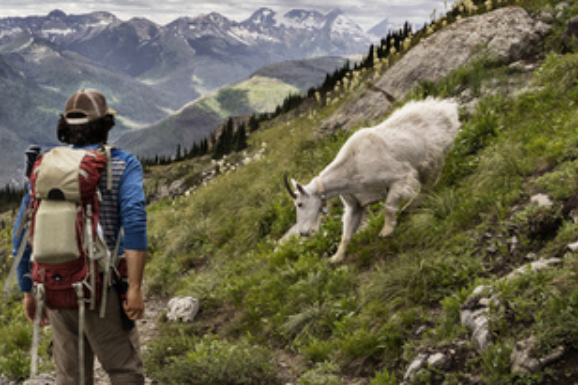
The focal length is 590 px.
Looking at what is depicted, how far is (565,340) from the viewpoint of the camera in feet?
20.5

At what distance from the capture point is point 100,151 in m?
6.11

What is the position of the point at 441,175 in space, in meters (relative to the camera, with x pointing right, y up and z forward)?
(2.82, 0.29, 12.18)

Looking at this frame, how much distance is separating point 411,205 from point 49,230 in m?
7.37

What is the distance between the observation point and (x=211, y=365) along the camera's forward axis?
840cm

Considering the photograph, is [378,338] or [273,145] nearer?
[378,338]

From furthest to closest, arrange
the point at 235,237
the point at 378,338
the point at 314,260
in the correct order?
the point at 235,237 → the point at 314,260 → the point at 378,338

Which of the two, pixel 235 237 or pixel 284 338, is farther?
pixel 235 237

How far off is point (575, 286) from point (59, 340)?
5.43 m

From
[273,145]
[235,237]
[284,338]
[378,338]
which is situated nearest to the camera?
[378,338]

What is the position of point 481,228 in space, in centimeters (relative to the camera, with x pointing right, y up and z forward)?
(270, -54, 928)

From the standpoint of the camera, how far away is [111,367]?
6.18 metres

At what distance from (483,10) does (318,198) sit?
14998 millimetres

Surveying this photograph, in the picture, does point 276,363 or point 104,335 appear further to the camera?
point 276,363

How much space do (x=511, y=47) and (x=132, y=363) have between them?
1455cm

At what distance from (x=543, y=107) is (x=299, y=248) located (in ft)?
18.0

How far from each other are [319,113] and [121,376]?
18851 mm

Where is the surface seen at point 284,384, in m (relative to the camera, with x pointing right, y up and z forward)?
(-0.11, -2.69, 8.30)

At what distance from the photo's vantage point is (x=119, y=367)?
6.20 metres

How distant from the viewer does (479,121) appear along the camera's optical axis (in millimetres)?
13129

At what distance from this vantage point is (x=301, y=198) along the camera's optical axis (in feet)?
37.9

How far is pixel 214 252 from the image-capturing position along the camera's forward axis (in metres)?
15.0

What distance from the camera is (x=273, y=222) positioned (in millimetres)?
14311
